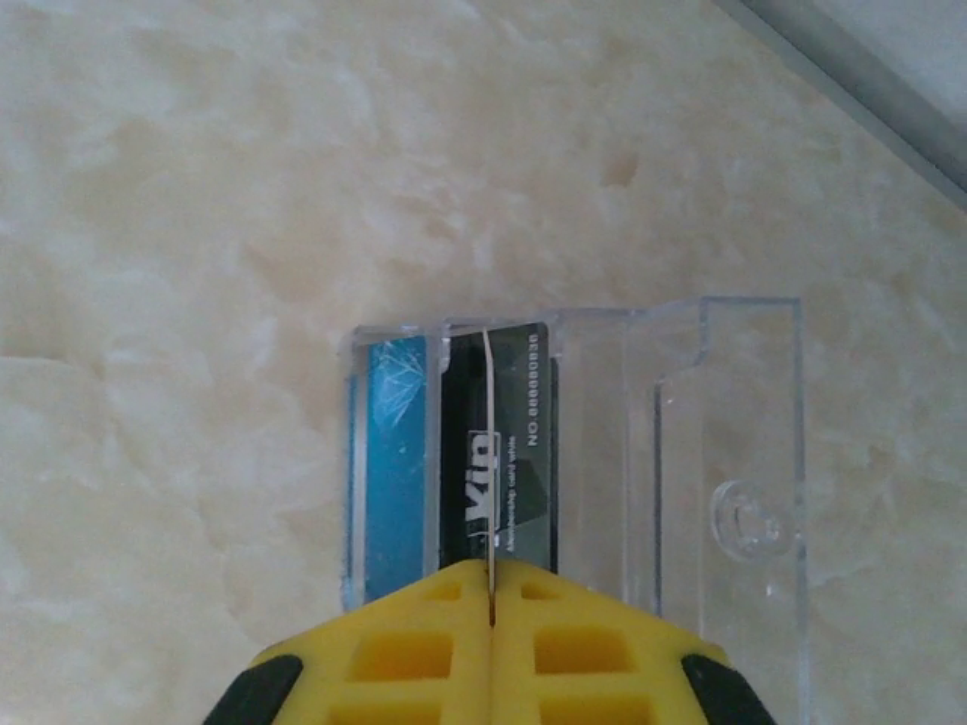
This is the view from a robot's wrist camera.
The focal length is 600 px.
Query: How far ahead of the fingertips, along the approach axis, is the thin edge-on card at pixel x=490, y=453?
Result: 0.062m
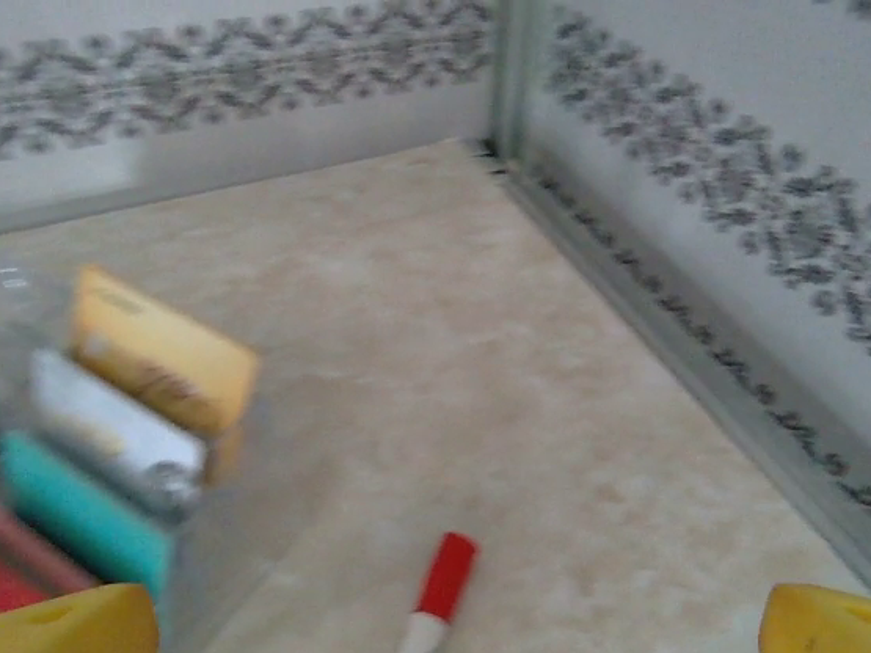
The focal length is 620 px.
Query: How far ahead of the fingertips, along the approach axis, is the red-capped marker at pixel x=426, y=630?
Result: 0.109m
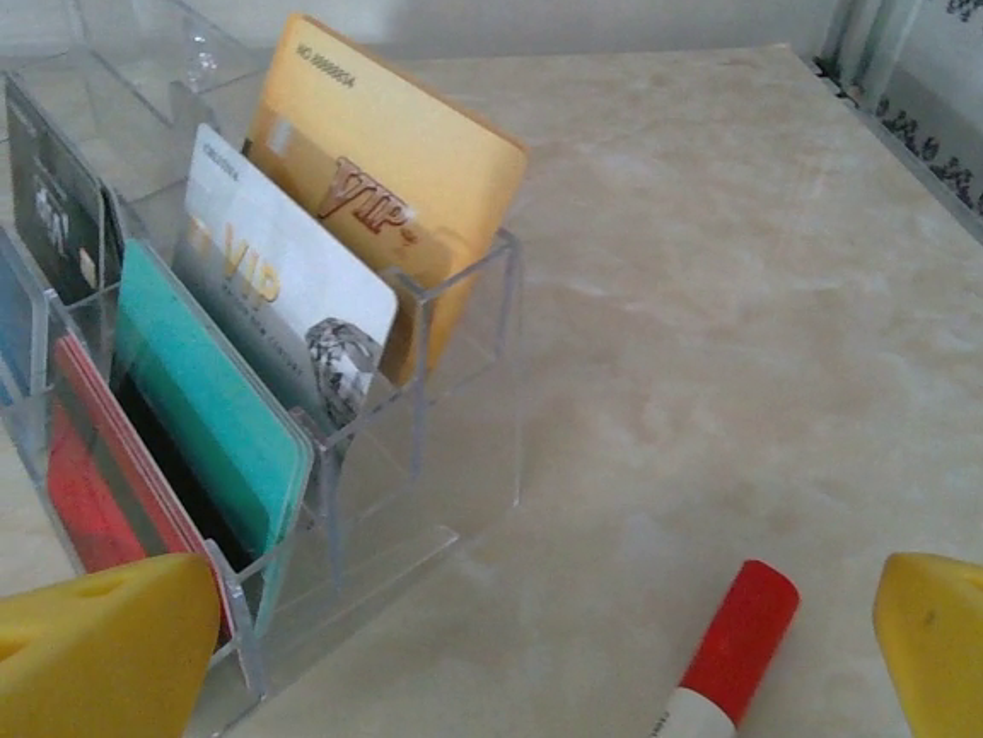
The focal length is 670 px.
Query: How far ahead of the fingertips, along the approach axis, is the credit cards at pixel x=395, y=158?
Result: 0.075m
